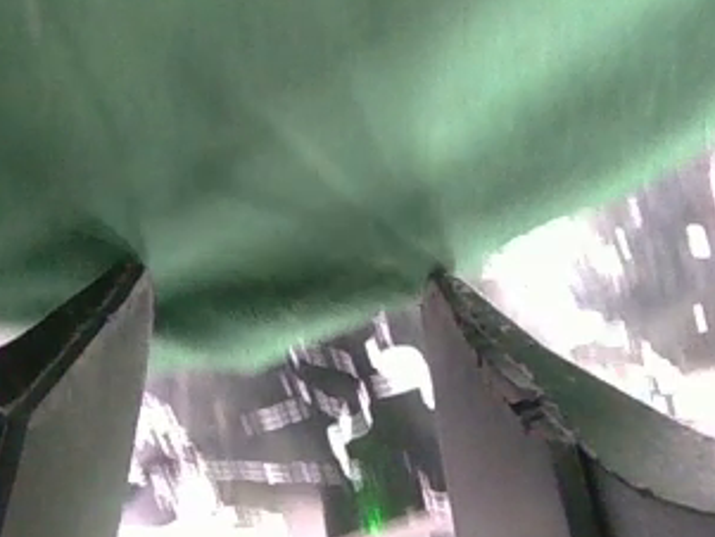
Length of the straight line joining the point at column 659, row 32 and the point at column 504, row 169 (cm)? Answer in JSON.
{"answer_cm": 3.1}
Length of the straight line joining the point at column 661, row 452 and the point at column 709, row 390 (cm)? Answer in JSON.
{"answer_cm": 16.2}
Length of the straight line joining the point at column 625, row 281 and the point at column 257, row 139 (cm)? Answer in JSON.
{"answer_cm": 8.6}
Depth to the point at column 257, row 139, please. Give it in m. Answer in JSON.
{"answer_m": 0.136}
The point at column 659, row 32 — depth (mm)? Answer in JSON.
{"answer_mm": 125}
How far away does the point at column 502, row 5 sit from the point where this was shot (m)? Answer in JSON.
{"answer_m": 0.120}
